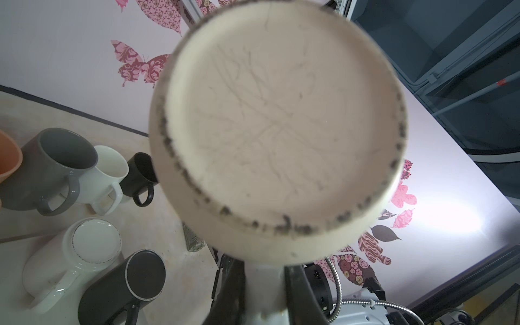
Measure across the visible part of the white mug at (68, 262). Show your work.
Physical size: about 7.7 cm
Edges: (52, 239), (84, 284)
Size in pixels = sqrt((84 - 52)^2 + (284 - 239)^2) = 55 px
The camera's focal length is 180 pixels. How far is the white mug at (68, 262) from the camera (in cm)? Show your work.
Depth = focal length * physical size / size in pixels = 180 * 7.7 / 55 = 25.2 cm
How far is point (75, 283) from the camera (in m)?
0.258
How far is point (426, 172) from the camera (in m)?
0.647
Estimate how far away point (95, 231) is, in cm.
29.2
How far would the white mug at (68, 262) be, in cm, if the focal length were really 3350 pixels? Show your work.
Depth = focal length * physical size / size in pixels = 3350 * 7.7 / 55 = 469.0 cm
